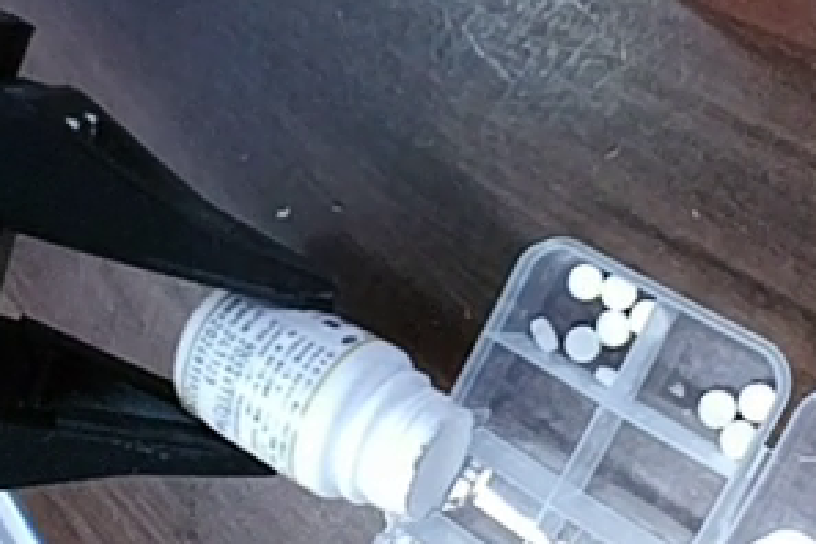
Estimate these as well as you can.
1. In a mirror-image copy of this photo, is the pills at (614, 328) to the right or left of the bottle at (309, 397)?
left
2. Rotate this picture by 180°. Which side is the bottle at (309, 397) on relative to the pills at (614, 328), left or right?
right
